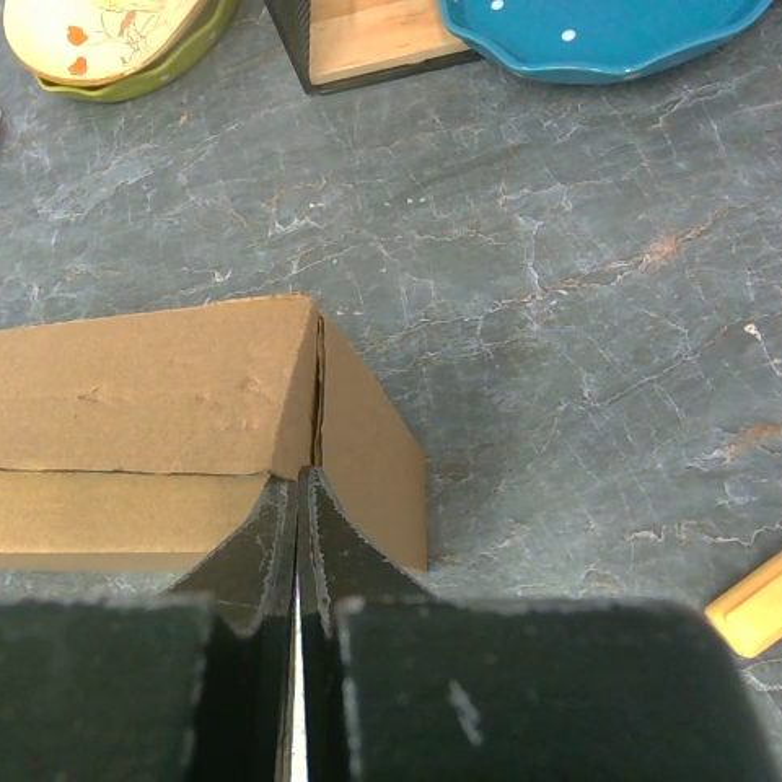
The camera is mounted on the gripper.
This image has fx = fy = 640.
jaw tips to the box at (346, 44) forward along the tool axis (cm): 34.2
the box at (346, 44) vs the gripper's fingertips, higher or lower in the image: higher
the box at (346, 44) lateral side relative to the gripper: right
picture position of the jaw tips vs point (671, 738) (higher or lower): higher
